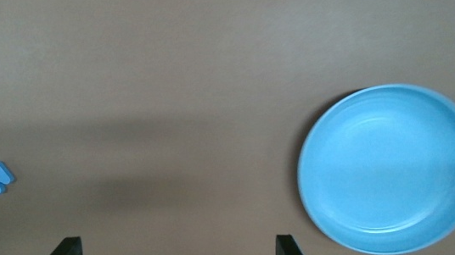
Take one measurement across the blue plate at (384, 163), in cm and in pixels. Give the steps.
Real size: about 19.6 cm
Edges: (384, 85), (384, 253)
Apparent size = 253 - 85 = 168 px
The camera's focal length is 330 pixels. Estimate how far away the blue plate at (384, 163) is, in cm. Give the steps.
Depth = focal length * real size / apparent size = 330 * 19.6 / 168 = 38.5 cm
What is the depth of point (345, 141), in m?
0.381
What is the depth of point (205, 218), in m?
0.408
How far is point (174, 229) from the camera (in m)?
0.412
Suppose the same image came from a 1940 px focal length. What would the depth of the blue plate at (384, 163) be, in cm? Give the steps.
Depth = focal length * real size / apparent size = 1940 * 19.6 / 168 = 226.3 cm
